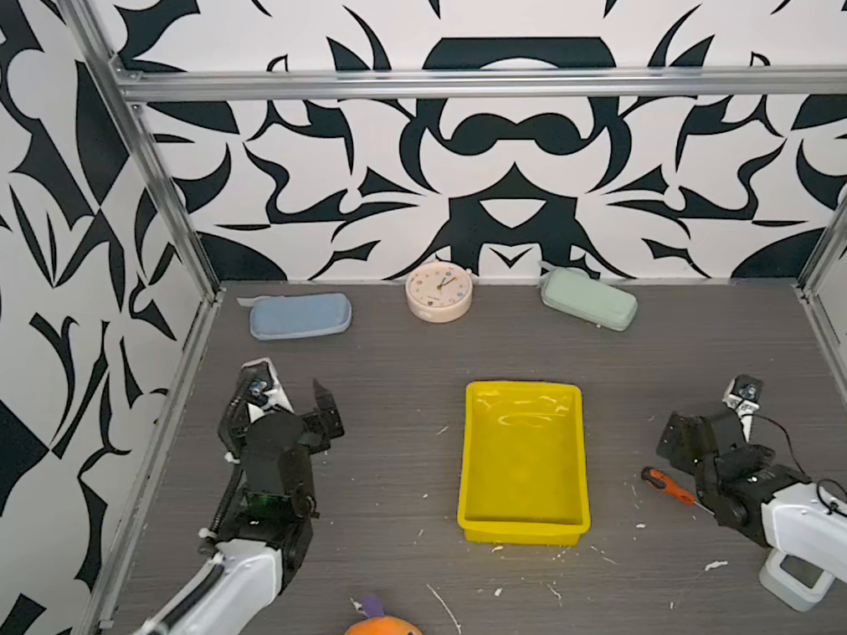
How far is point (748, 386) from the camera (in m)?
0.78
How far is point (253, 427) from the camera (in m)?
0.66
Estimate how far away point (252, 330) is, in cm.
114.6
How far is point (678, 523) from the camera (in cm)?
92.5
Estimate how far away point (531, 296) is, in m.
1.22
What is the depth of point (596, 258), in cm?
124.4
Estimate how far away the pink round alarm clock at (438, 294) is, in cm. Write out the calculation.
Real size ≈ 13.1 cm
Endpoints: (403, 294), (474, 294)
Size in the image = 474 − 403 = 71 px
Focal length ≈ 630 px
Depth = focal length × real size / size in the image = 630 × 13.1 / 71 = 116.2 cm
